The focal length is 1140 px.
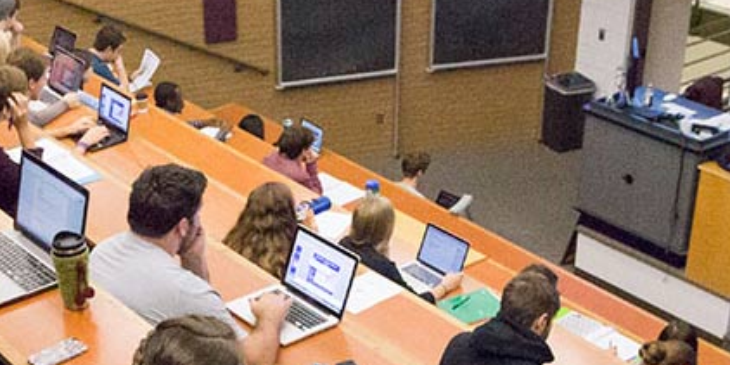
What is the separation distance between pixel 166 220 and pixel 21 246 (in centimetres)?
52

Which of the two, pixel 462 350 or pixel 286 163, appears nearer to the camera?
pixel 462 350

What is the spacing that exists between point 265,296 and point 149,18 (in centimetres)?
647

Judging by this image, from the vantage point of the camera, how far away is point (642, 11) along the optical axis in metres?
10.4

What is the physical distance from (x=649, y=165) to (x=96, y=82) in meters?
3.86

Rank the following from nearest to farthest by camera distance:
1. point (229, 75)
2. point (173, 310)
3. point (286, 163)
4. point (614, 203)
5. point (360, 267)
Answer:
1. point (173, 310)
2. point (360, 267)
3. point (286, 163)
4. point (614, 203)
5. point (229, 75)

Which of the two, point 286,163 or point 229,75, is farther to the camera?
point 229,75

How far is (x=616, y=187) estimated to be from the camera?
842 cm

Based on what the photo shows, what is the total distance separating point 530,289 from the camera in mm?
3944

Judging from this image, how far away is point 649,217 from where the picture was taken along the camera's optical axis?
8.21m

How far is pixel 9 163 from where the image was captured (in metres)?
4.66

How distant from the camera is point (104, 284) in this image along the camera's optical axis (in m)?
3.60

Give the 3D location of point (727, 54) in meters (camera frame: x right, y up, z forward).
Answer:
(3.75, 1.33, 12.09)

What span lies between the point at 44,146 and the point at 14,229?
1.66 meters

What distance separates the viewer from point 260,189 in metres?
4.61

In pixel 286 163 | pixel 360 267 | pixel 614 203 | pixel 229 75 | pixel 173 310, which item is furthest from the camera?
pixel 229 75

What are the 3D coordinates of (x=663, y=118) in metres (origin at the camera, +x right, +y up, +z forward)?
(2.08, 0.45, 8.12)

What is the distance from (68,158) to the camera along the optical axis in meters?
5.26

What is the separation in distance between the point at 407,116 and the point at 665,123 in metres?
3.23

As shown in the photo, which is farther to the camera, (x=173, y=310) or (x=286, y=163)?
(x=286, y=163)

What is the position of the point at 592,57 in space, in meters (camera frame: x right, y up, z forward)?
(2.12, 1.17, 10.84)

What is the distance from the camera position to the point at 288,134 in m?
6.76

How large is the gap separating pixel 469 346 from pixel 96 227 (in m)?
1.58
